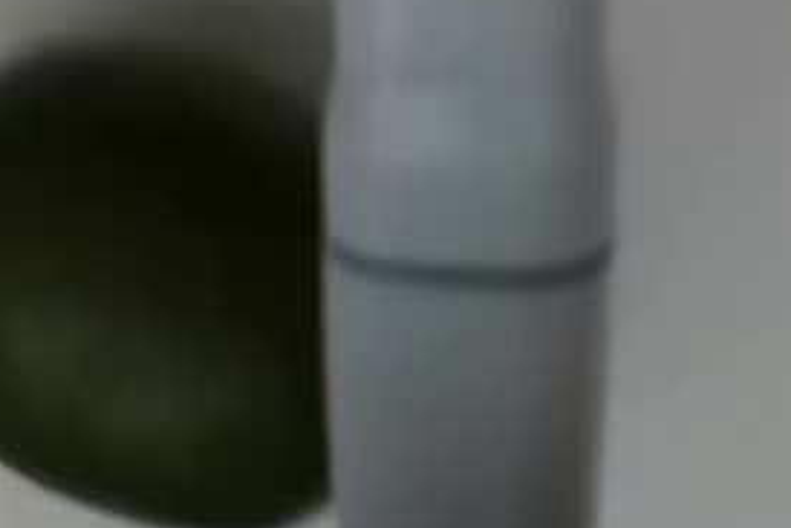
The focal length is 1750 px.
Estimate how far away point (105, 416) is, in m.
0.216
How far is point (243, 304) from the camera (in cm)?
21.3
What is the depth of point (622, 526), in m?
0.271
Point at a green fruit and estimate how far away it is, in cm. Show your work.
Pixel: (102, 269)
Opposite edges: (103, 53), (103, 506)
Apparent size = 506 - 53 = 453 px
Physical size ≈ 6.0 cm
Distance from the camera = focal length × physical size / apparent size = 1750 × 6.0 / 453 = 23.2 cm
